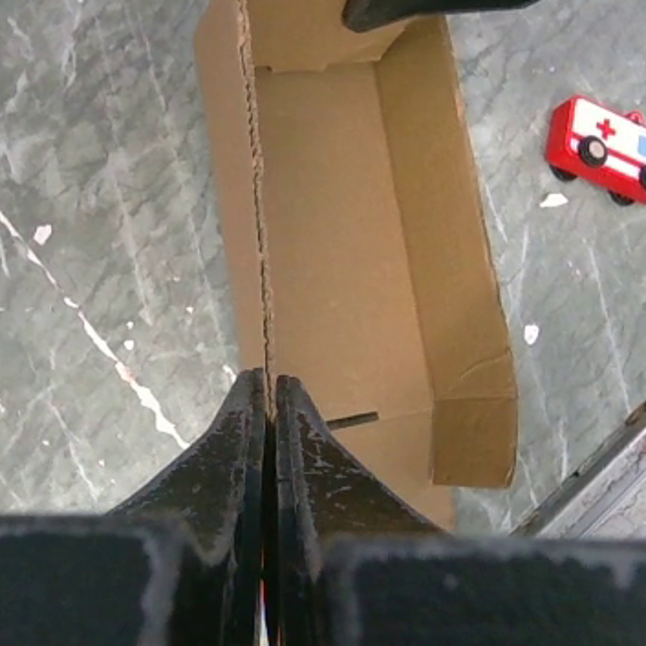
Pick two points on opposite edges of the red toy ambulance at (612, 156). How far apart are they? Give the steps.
Actual span ≈ 3.8 cm
Edges: (604, 186), (624, 115)
Apparent span = √((624 − 604)² + (186 − 115)²) = 74 px
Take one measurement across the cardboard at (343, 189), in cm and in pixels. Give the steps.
Actual span ≈ 11.0 cm
Edges: (221, 209), (474, 169)
Apparent span = √((474 − 221)² + (209 − 169)²) = 256 px
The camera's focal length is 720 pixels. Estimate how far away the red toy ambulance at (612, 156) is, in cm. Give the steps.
Distance from the camera = focal length × actual span ÷ apparent span = 720 × 3.8 ÷ 74 = 37.0 cm
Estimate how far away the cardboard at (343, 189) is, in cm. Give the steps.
Distance from the camera = focal length × actual span ÷ apparent span = 720 × 11.0 ÷ 256 = 30.9 cm
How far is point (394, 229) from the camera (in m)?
0.337
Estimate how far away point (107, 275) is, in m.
0.314
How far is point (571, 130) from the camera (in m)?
0.358
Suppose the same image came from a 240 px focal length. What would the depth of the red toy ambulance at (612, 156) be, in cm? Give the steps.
Distance from the camera = focal length × actual span ÷ apparent span = 240 × 3.8 ÷ 74 = 12.3 cm
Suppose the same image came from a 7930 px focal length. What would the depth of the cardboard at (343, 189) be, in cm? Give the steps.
Distance from the camera = focal length × actual span ÷ apparent span = 7930 × 11.0 ÷ 256 = 340.7 cm
